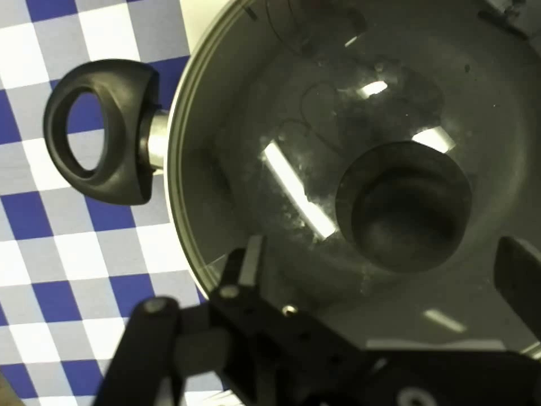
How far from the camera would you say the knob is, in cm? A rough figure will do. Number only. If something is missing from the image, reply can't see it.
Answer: 16
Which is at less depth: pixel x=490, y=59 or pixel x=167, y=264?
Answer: pixel x=490, y=59
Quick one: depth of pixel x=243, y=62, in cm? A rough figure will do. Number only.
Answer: 24
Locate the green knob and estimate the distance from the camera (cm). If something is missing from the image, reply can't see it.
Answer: can't see it
